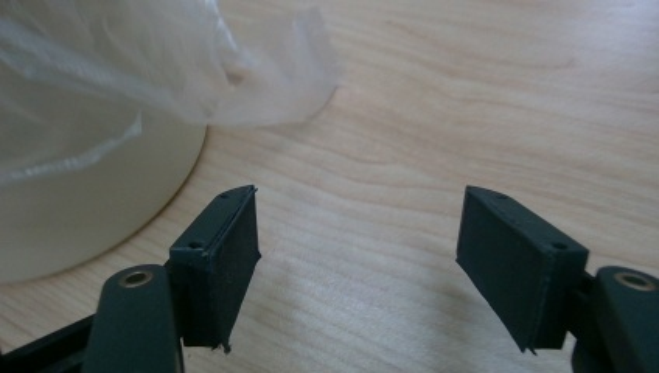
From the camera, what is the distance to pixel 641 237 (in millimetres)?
120

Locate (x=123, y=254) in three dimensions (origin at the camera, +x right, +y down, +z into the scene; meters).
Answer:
(-0.081, 0.027, 0.133)

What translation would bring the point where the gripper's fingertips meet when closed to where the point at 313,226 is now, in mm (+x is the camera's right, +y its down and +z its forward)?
(-15, 7, 23)

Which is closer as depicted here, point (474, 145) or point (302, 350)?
point (302, 350)

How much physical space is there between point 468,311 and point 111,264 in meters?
0.134

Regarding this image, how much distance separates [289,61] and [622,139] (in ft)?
0.519

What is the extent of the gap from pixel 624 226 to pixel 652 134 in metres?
0.051

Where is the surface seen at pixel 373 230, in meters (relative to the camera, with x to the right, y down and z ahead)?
(0.018, 0.017, 0.132)

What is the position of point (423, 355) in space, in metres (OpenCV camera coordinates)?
(0.031, 0.055, 0.110)

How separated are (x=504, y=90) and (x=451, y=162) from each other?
5.1 centimetres

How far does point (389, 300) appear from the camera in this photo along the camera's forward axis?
119 millimetres

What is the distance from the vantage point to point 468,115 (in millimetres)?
155

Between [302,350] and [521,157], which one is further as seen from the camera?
[521,157]

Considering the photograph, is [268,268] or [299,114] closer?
[268,268]

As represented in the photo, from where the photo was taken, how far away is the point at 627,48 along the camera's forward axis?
16.9 cm

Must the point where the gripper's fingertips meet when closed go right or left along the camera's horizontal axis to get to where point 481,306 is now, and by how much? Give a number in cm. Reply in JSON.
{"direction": "right", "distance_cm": 4.4}

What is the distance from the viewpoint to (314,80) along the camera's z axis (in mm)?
173

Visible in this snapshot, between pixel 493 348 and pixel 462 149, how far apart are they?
0.259 ft

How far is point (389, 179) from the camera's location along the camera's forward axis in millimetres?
142

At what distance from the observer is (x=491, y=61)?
0.562ft

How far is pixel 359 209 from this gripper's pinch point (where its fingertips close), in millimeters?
25

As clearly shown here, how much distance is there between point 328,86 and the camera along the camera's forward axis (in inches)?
6.69

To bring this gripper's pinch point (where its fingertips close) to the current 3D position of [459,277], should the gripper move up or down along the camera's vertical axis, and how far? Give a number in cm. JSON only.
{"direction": "down", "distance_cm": 2.4}

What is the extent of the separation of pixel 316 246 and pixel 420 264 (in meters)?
0.040

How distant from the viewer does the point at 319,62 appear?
0.179 meters
